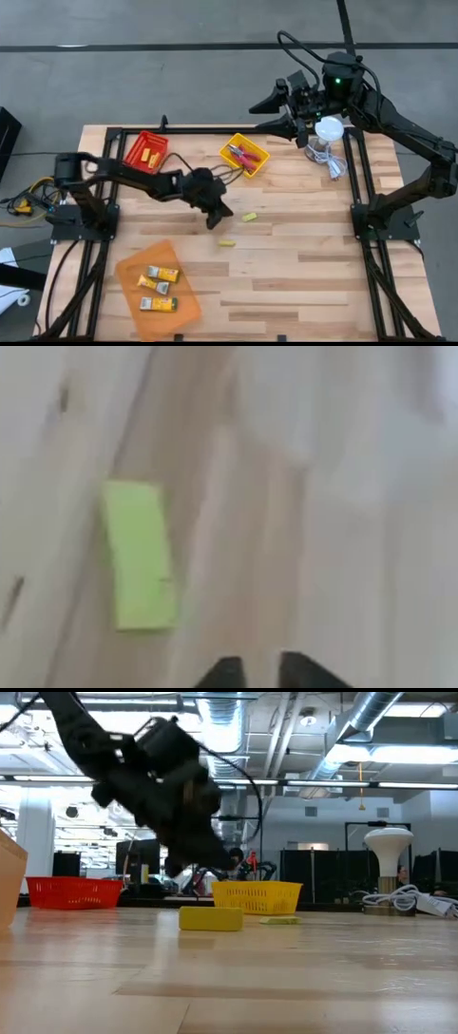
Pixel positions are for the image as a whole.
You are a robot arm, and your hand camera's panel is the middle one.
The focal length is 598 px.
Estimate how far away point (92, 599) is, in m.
0.183
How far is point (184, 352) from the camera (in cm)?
25.1
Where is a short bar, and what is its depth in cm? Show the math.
Position in the image: (138, 556)
Endpoints: (109, 558), (172, 552)
Size in the image = √((172 − 109)² + (558 − 552)²) = 63 px
Actual size ≈ 2.1 cm
Distance = focal length × actual size ÷ size in the image = 598 × 2.1 ÷ 63 = 19.9 cm
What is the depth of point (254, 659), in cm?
20.3
